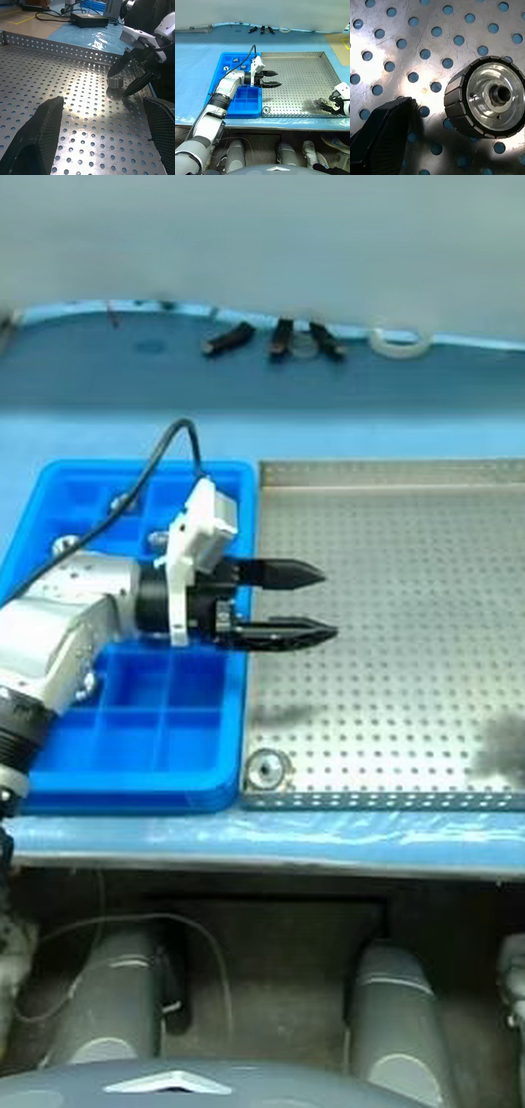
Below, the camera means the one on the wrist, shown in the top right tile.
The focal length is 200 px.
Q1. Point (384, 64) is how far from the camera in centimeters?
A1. 11.1 cm

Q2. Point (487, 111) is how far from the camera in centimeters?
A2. 8.6 cm

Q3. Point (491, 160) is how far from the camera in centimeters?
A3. 9.8 cm

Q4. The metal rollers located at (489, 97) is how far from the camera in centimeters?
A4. 8.6 cm

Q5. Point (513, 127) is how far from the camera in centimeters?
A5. 8.8 cm

